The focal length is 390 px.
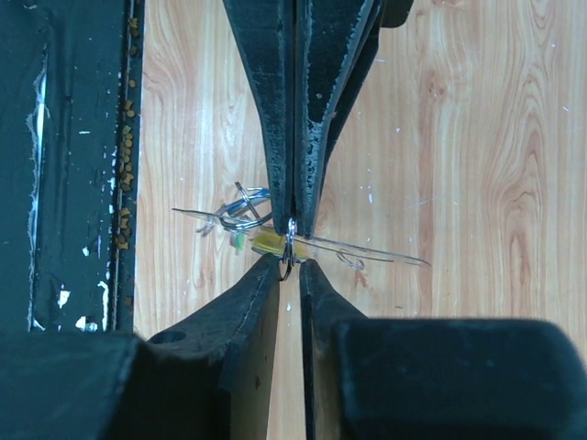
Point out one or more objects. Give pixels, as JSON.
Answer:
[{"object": "small wire ring", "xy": [286, 258]}, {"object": "yellow tag", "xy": [266, 241]}, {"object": "keys", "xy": [242, 211]}]

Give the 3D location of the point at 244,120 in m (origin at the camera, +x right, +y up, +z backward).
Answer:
(-0.044, 0.091, -0.360)

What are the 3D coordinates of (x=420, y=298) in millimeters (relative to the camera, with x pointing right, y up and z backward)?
(120, -74, -368)

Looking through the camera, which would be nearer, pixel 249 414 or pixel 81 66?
pixel 249 414

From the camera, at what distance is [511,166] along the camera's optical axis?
377 mm

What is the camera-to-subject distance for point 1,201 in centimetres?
34.1

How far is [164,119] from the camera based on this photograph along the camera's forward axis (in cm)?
35.6

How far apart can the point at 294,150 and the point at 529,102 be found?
0.369 m

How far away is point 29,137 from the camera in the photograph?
0.344 meters

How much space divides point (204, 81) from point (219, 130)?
0.047m

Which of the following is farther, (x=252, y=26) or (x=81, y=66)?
(x=81, y=66)

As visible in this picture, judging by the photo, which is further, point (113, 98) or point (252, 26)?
point (113, 98)

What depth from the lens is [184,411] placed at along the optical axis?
0.161 feet

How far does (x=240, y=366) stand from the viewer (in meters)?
0.067

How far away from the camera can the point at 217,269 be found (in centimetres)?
35.6

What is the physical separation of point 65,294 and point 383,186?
300mm

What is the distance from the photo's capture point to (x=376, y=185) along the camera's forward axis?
36.7 centimetres

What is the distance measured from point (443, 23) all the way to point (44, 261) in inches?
16.84
